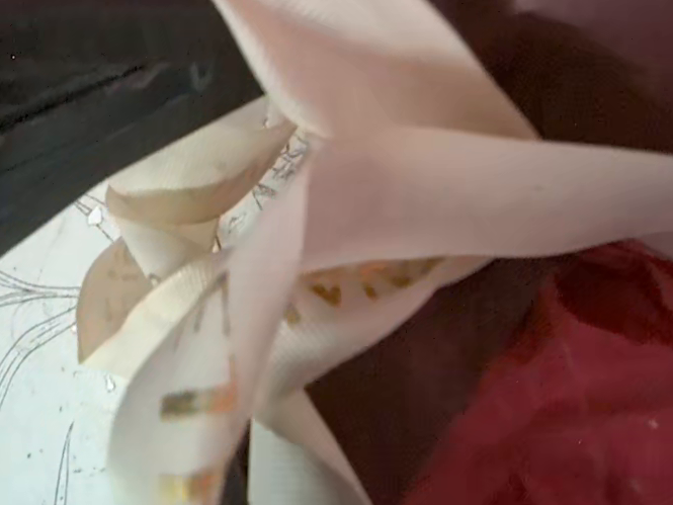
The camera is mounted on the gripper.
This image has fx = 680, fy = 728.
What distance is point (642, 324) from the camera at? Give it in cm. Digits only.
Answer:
11.3
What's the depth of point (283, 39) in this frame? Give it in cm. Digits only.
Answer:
7.9
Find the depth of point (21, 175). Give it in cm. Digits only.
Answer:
9.1
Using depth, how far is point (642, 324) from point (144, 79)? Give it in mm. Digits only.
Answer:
78
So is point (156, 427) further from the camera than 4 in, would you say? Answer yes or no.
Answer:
No
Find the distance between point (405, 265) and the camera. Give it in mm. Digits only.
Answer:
105
